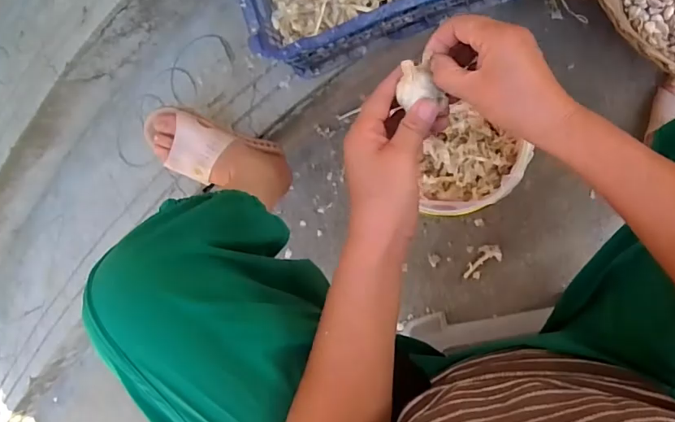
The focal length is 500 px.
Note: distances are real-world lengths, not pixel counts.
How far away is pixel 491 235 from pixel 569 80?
0.30 meters

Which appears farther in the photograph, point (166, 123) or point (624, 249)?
point (166, 123)

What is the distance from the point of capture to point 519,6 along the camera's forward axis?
779 mm

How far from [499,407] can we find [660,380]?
16.8 cm

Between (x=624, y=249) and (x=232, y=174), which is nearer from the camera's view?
(x=624, y=249)

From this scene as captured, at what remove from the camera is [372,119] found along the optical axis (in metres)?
0.38

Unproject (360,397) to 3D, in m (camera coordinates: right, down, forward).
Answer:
(0.014, 0.138, 0.356)

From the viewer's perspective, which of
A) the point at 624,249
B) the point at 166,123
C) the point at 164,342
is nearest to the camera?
the point at 164,342

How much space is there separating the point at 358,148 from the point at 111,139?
0.68 metres

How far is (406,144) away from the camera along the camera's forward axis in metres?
0.37

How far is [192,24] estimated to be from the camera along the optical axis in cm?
82.7

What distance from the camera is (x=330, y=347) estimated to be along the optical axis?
365 millimetres

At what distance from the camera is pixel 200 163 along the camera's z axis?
738 mm

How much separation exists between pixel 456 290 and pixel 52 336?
89.1cm

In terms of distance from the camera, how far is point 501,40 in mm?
322

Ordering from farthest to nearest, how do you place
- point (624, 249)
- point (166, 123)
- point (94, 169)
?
point (94, 169), point (166, 123), point (624, 249)

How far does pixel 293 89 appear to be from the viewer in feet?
2.49

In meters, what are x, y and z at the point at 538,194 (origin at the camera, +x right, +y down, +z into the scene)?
(0.326, -0.033, 0.779)

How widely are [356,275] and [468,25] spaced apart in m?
0.20

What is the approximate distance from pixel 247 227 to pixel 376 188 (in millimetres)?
194

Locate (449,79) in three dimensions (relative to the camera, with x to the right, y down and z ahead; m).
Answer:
(0.078, -0.099, 0.355)

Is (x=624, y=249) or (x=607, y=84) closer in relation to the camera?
(x=624, y=249)

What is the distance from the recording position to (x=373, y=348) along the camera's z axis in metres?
0.37
